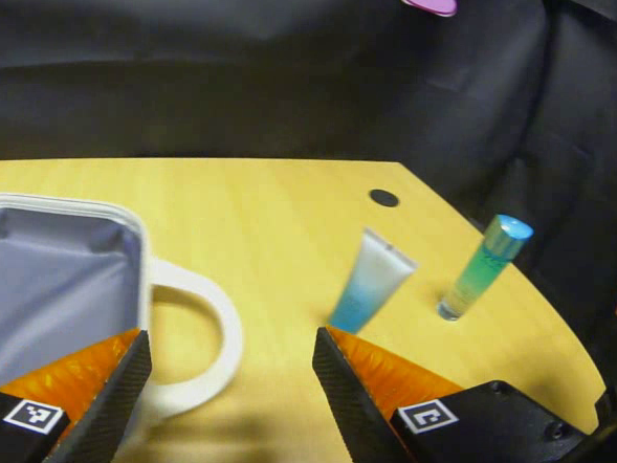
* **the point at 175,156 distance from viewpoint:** 48.9 centimetres
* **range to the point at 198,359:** 24.4 centimetres
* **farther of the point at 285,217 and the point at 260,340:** the point at 285,217
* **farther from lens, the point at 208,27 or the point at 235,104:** the point at 235,104
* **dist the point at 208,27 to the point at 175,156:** 23.7 centimetres
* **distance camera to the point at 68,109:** 36.2 centimetres
